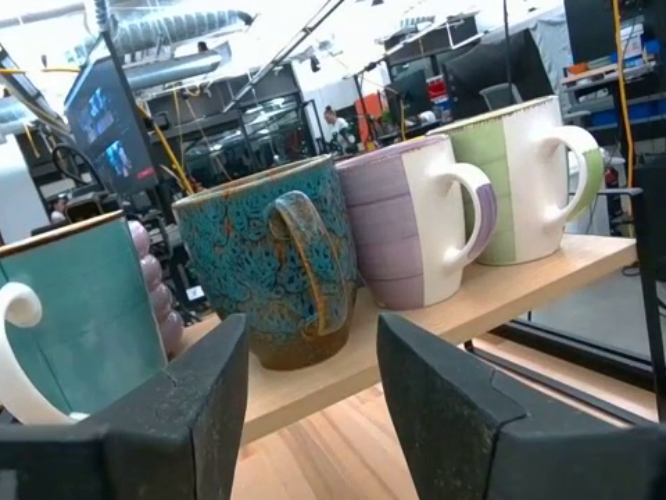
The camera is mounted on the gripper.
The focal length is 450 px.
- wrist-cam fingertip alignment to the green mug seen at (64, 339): 114 mm to the left and 61 mm down.
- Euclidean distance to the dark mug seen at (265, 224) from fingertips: 122 mm.
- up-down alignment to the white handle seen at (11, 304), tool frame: 36 mm down.
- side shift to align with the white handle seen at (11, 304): 128 mm to the left.
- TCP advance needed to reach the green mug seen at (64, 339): 94 mm.
